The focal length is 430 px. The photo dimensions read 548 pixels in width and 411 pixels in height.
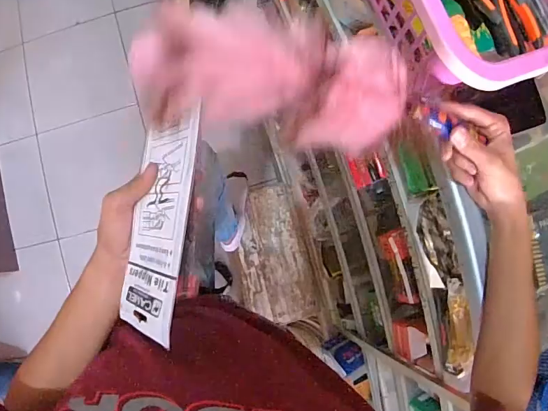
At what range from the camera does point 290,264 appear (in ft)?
4.173

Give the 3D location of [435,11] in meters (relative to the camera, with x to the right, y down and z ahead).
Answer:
(0.142, -0.151, 0.313)

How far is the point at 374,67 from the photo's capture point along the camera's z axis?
30.0 cm

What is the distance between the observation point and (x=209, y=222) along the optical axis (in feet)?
2.428

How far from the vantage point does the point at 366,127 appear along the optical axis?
1.070ft

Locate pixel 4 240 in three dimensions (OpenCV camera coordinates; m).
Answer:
(-0.900, 0.149, 1.252)

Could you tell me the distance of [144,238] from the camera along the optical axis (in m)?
0.352

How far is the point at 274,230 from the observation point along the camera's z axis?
1.284 m

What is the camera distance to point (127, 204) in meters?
0.362

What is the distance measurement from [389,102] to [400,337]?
0.670 m

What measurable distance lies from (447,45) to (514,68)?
75mm

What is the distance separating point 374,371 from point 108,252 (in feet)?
3.055

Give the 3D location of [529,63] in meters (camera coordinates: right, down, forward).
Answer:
(0.242, -0.114, 0.327)

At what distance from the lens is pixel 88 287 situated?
380 millimetres

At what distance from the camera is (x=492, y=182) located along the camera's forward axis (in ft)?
1.313
